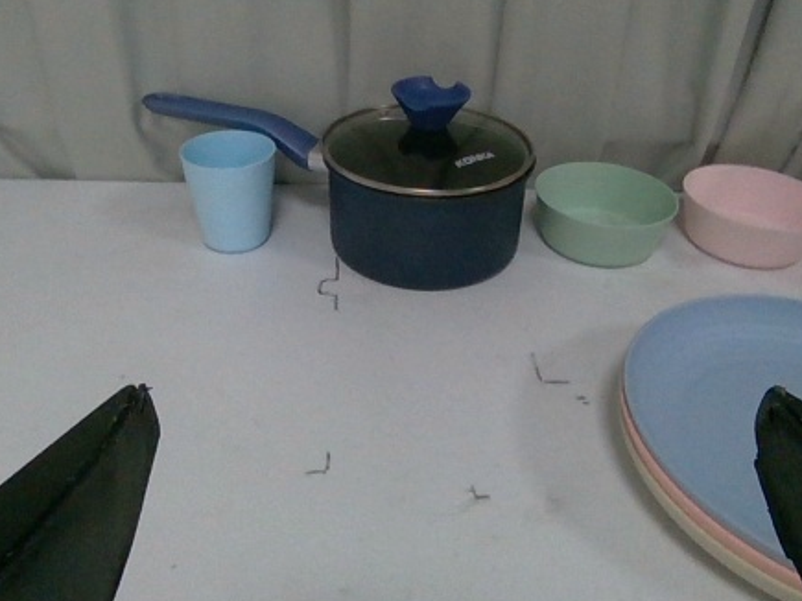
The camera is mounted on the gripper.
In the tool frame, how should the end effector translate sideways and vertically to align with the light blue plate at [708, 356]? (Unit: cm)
right by 21.2 centimetres / down by 23.8 centimetres
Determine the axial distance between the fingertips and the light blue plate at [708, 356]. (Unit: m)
approximately 0.299 metres
